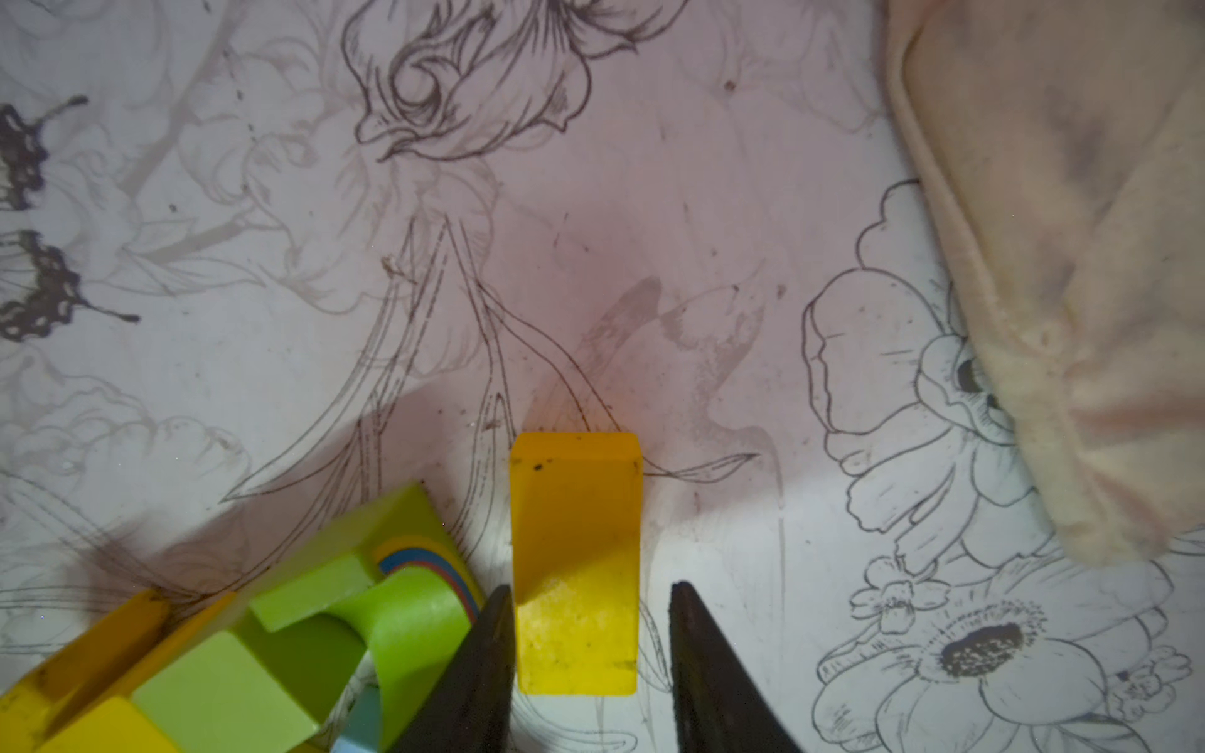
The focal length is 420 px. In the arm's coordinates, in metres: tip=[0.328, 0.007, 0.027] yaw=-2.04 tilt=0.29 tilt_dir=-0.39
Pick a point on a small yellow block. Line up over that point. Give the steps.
Small yellow block: at (574, 522)
Spot straight below the gripper: (593, 609)
Offset right in the image ≈ -0.005 m
Offset up in the image ≈ 0.020 m
Image right, in the arm's axes = (cos(yaw), sin(yaw)) = (cos(-2.04), sin(-2.04)) = (-0.452, -0.892)
Image up, in the arm's axes = (-sin(yaw), cos(yaw)) = (0.892, -0.452)
Move = offset right × image right + offset up × image up = -0.005 × (-0.452, -0.892) + 0.020 × (0.892, -0.452) = (0.020, -0.005) m
New position = tip + move = (0.328, 0.007) + (0.020, -0.005) = (0.348, 0.002) m
Distance to move = √(0.020² + (-0.005)²) = 0.021 m
Lined up already (within 0.02 m)? 0.021 ≥ 0.02, so no
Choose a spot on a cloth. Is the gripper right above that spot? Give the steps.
Cloth: at (1076, 260)
Spot straight below the gripper: (593, 609)
Offset right in the image ≈ 0.100 m
Offset up in the image ≈ 0.073 m
Image right, in the arm's axes = (cos(yaw), sin(yaw)) = (cos(-2.04), sin(-2.04)) = (-0.452, -0.892)
Image up, in the arm's axes = (-sin(yaw), cos(yaw)) = (0.892, -0.452)
Move = offset right × image right + offset up × image up = 0.100 × (-0.452, -0.892) + 0.073 × (0.892, -0.452) = (0.020, -0.122) m
New position = tip + move = (0.328, 0.007) + (0.020, -0.122) = (0.348, -0.115) m
Distance to move = √(0.020² + (-0.122)²) = 0.124 m
Lined up (within 0.02 m)? 0.124 ≥ 0.02, so no
